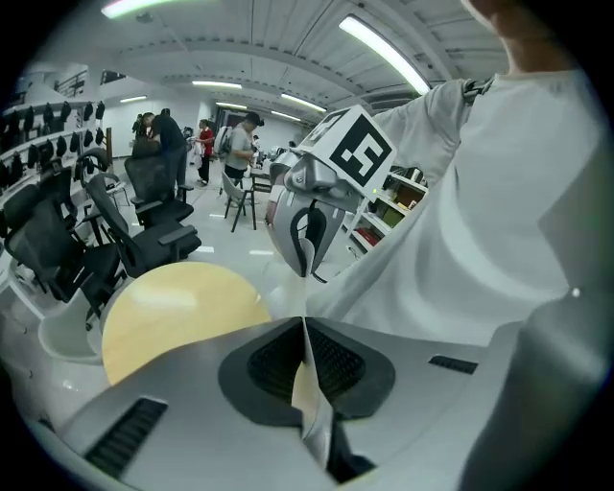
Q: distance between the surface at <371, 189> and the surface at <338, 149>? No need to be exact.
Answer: ~2 inches
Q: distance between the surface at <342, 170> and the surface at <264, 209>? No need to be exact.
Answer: ~109 inches
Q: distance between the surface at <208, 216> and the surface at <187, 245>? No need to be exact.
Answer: ~52 inches
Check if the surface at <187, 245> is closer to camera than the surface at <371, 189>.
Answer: no
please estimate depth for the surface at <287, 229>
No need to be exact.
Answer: ~6 inches
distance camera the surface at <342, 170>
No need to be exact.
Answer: ~5 inches
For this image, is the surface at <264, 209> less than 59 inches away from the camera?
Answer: no
